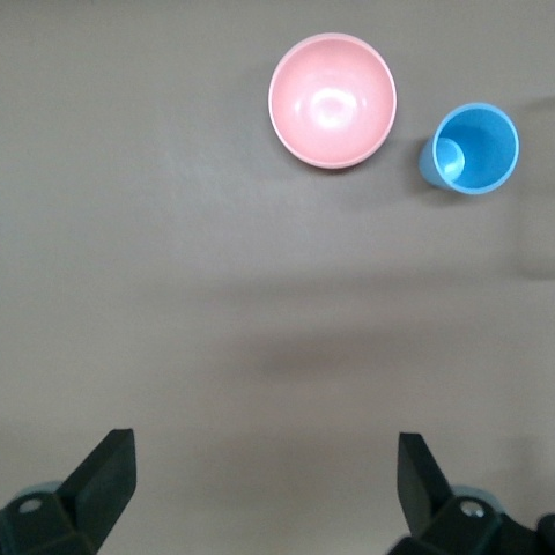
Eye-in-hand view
Prompt: Could you tell me the width of the pink bowl?
Response: ~137 millimetres

Prompt: Depth to the blue cup, please.
Response: ~513 millimetres

Prompt: depth from camera for the pink bowl
Response: ~511 millimetres

